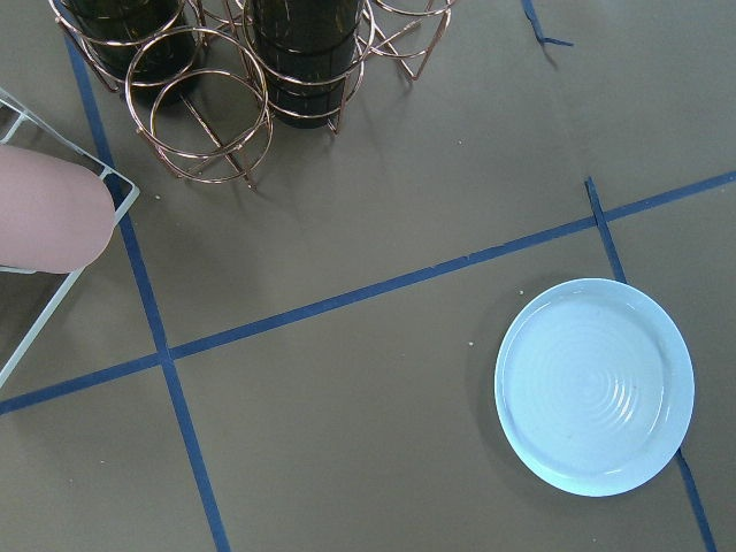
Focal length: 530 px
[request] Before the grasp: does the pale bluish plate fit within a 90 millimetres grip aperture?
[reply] nope
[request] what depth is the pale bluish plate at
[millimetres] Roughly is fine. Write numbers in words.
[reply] four hundred seventy-one millimetres
